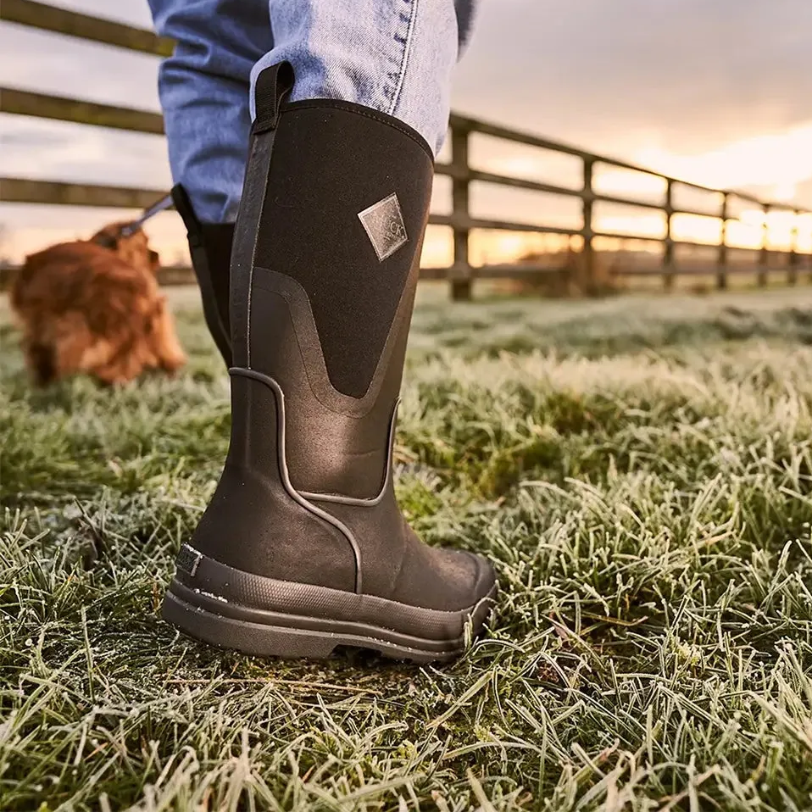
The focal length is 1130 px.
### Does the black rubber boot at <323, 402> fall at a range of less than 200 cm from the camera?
Yes.

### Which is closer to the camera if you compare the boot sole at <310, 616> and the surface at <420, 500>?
The boot sole at <310, 616> is nearer.

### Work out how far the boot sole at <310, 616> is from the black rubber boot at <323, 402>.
14.8 cm or so.

